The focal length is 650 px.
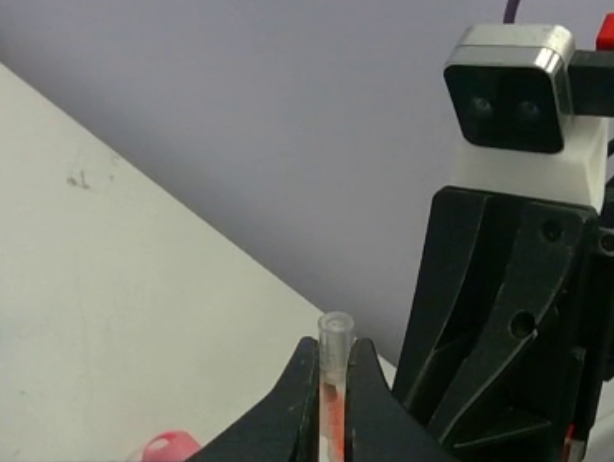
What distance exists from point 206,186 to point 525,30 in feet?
2.152

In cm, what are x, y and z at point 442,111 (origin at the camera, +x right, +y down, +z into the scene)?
(15.4, -13.4, 72.9)

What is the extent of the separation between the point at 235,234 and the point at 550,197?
0.648 m

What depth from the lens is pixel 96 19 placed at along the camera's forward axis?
81.6 cm

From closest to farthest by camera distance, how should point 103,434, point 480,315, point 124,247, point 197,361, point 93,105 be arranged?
1. point 480,315
2. point 103,434
3. point 197,361
4. point 124,247
5. point 93,105

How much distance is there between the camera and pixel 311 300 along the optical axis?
853 mm

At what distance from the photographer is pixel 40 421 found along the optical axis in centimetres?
48.1

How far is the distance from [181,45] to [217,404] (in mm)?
434

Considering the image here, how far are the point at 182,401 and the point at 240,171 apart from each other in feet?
1.113

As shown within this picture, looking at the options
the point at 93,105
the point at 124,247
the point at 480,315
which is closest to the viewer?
the point at 480,315

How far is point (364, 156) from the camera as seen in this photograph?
0.772 meters

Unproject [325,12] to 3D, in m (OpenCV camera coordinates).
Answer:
(0.021, -0.241, 0.733)

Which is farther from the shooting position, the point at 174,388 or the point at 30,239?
the point at 30,239

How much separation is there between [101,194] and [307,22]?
297 millimetres

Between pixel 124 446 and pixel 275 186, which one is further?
pixel 275 186

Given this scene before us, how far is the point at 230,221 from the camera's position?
85.0cm

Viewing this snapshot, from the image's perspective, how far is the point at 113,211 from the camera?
72.3cm

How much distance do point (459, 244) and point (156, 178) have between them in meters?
0.686

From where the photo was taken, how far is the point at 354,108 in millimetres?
757

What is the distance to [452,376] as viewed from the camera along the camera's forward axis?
212 millimetres

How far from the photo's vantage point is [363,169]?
0.778 m

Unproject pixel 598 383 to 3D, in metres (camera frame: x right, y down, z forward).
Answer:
(0.107, 0.056, 0.224)

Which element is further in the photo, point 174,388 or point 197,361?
point 197,361
